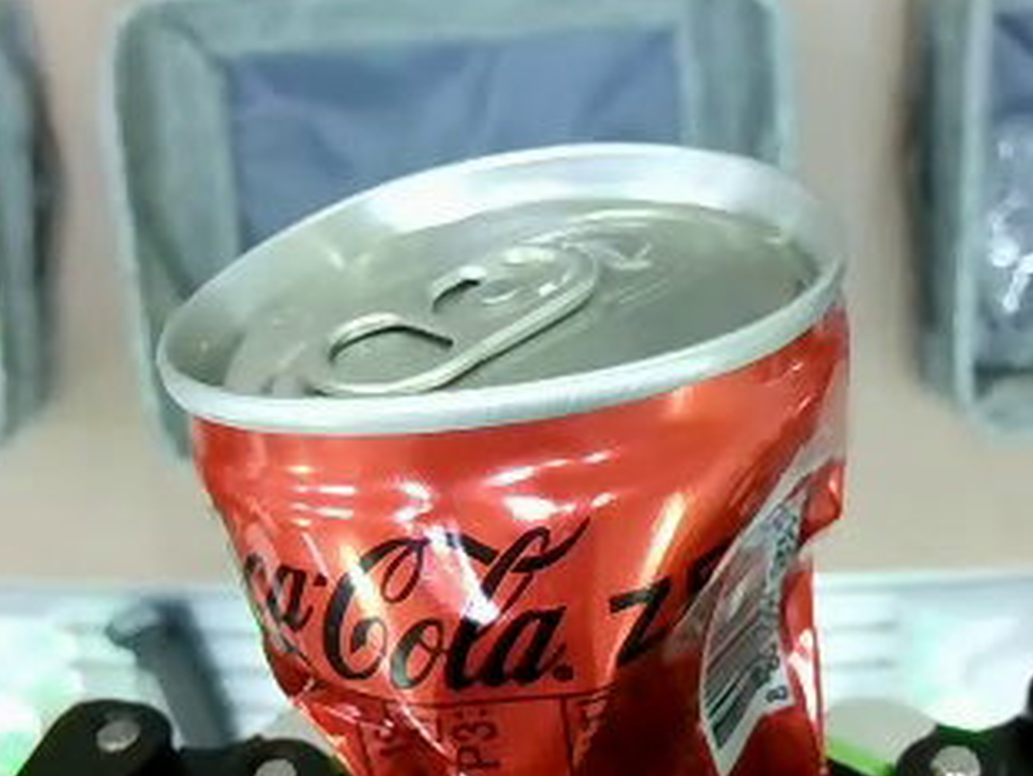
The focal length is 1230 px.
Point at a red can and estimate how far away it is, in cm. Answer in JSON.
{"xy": [531, 584], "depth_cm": 9.8}
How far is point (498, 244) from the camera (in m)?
0.139
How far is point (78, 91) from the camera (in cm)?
57.5
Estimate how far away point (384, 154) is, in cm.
57.4
